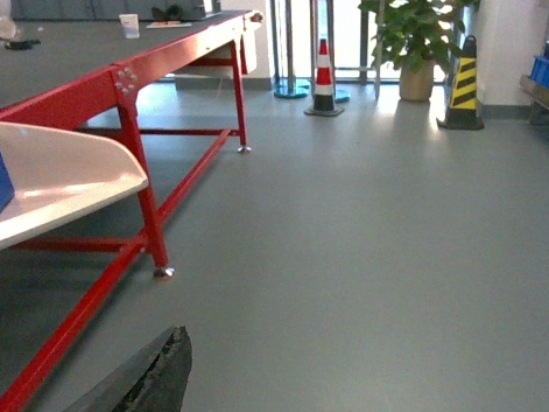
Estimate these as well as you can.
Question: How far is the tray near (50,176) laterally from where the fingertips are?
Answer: 21 cm left.

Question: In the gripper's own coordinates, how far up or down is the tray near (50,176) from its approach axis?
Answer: 5 cm down.

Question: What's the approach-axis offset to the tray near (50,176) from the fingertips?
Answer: 22 cm.

